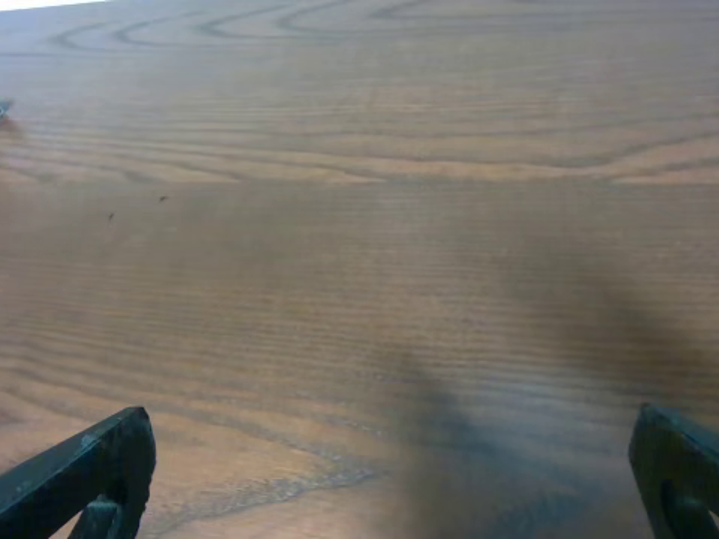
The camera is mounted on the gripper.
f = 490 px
how about the surface at (253, 190), is it farther than 84 centimetres from the camera
Reply YES or NO.
=> NO
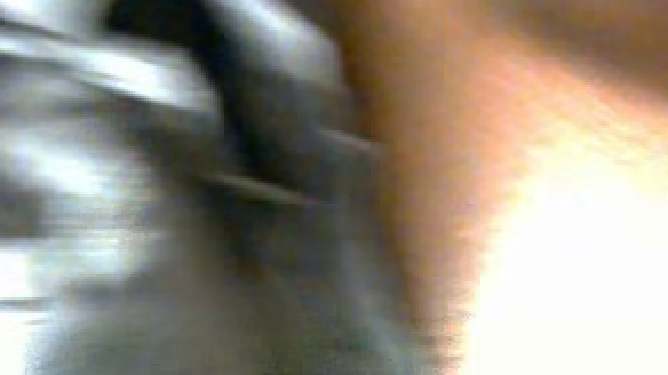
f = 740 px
how about the surface at (392, 40), is it farther than 40 centimetres from the camera
Reply YES or NO.
=> NO
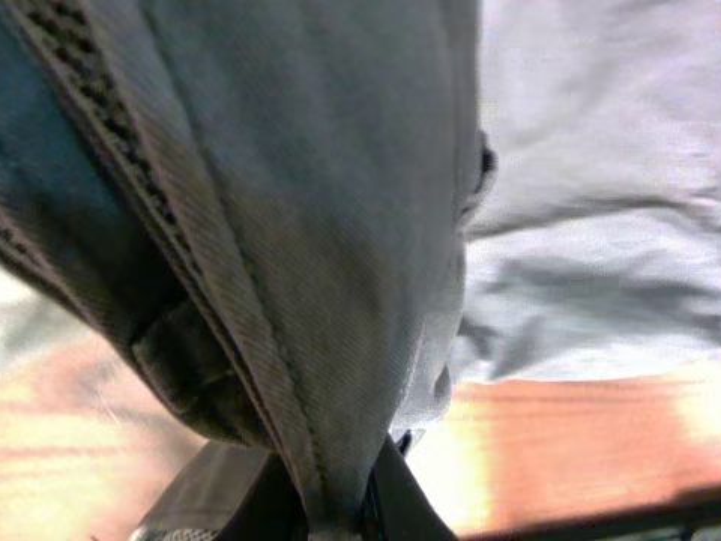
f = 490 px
how about the surface at (568, 101), is it farther than 20 centimetres from the camera
Reply YES or NO.
=> YES
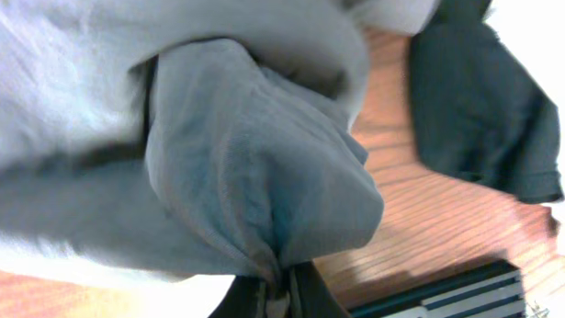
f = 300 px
how about the surface at (552, 309), is it farther than 80 centimetres from the camera
Reply YES or NO.
=> NO
